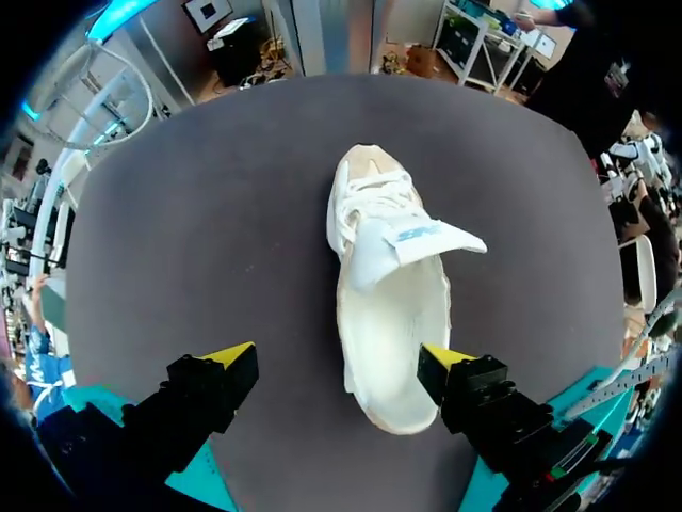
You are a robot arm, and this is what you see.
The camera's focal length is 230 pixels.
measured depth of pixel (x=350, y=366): 6.2 inches.
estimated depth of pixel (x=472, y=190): 10.8 inches.
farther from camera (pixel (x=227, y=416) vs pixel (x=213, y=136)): Pixel (x=213, y=136).
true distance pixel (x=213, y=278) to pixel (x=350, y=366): 8.3 inches.
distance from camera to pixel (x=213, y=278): 10.4 inches.
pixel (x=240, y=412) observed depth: 9.0 inches.
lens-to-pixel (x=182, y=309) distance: 10.1 inches.
